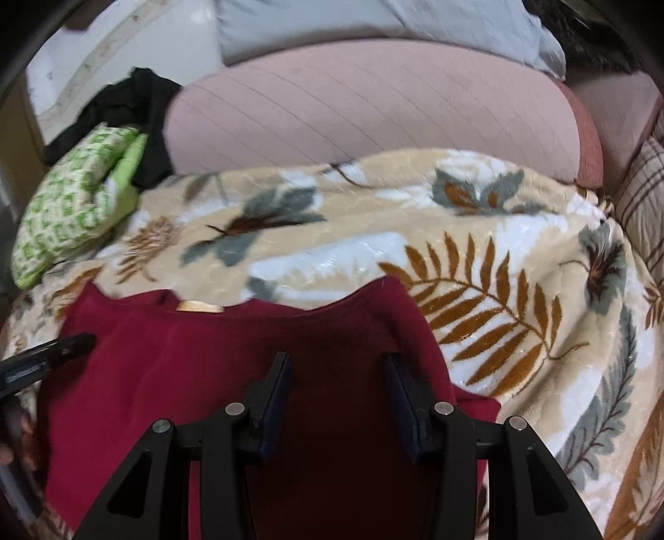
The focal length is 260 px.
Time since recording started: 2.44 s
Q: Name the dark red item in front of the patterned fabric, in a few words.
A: a piece of cloth
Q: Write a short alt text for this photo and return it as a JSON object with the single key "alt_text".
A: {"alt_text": "Black gripper fingers in front of a dark red cloth, with leaf-patterned fabric and cushions behind it"}
Q: what is distance of the pink cushion @ (353,104) to the camera
Measure in mm. Reply in plain English.
A: 234 mm from the camera.
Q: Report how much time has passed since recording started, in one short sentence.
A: 2.44 seconds have passed since recording started.
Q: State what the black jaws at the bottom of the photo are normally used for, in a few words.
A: gripping and picking up objects
